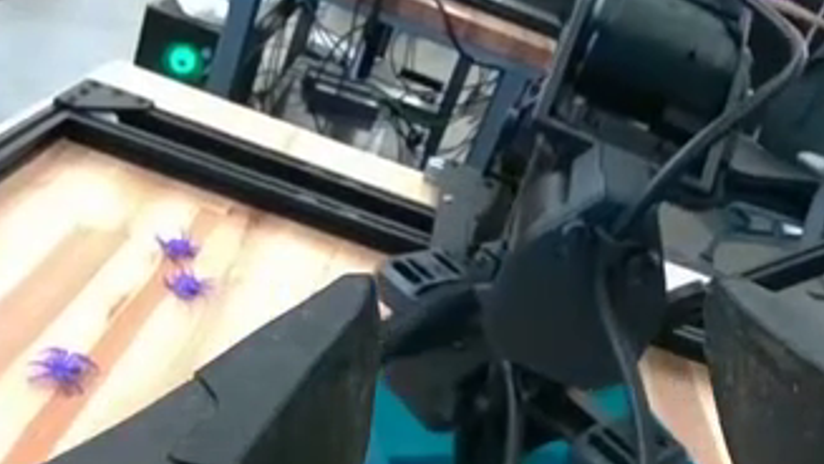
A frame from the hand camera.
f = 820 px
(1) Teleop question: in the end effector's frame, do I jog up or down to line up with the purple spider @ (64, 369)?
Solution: Down
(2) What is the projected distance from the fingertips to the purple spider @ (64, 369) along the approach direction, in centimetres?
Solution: 27.3 cm
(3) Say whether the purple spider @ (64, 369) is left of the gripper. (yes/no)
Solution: Yes
